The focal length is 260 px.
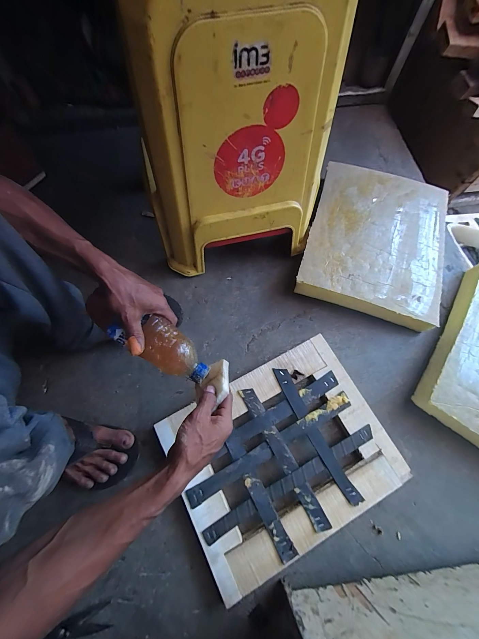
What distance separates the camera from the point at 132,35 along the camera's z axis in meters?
0.273

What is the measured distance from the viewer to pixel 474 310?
54.7cm

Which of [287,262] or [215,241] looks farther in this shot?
[287,262]

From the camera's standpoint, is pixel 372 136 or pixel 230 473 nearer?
pixel 230 473

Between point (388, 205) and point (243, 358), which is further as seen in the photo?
point (388, 205)

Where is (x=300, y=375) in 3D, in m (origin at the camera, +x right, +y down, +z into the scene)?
(0.129, 0.118, 0.536)

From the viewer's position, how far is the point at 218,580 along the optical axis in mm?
421

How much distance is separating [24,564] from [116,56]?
104.5 cm

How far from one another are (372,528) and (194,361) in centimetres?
44.9

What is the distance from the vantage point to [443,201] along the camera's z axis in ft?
2.135

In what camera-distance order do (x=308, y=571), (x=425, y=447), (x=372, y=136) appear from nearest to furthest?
(x=308, y=571) < (x=425, y=447) < (x=372, y=136)

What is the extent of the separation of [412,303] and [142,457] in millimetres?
641

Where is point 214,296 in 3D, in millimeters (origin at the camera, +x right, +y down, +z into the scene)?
(-60, -57, 622)

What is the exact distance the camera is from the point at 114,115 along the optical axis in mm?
769

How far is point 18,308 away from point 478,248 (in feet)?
3.576

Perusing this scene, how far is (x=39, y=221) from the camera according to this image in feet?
1.114

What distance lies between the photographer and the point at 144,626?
16.51 inches

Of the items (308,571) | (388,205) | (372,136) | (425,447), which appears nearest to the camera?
(308,571)

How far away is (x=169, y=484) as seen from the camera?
0.309m

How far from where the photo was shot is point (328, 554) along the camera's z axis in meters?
0.457

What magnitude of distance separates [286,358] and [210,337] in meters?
0.176

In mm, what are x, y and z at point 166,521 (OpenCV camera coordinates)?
(-135, 372, 472)

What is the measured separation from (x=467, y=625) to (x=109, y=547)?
1.422ft
